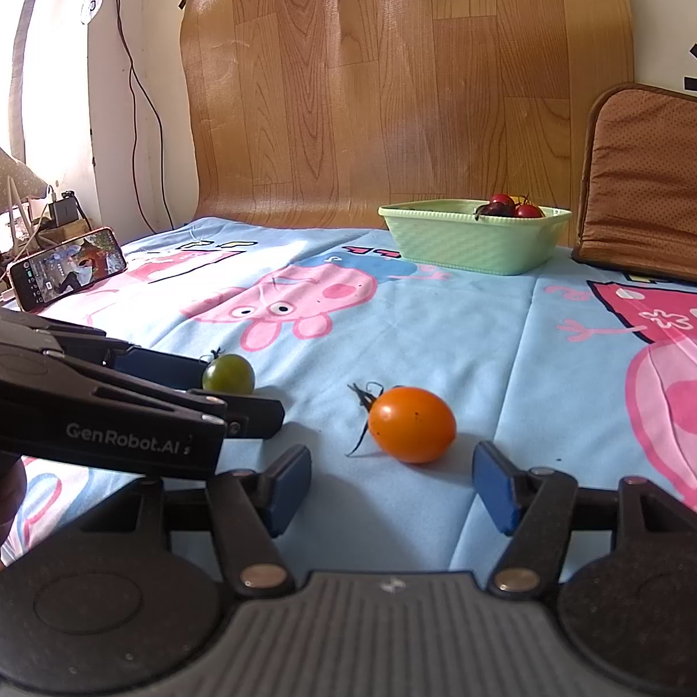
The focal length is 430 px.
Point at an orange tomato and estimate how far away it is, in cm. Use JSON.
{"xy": [411, 423], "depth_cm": 16.0}
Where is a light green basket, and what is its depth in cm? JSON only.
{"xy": [439, 233], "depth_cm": 38.3}
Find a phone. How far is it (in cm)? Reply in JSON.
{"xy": [62, 269], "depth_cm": 41.2}
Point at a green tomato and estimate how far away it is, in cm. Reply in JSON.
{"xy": [228, 373], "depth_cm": 20.0}
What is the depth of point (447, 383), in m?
0.215
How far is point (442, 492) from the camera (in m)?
0.153
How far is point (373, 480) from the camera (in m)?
0.161
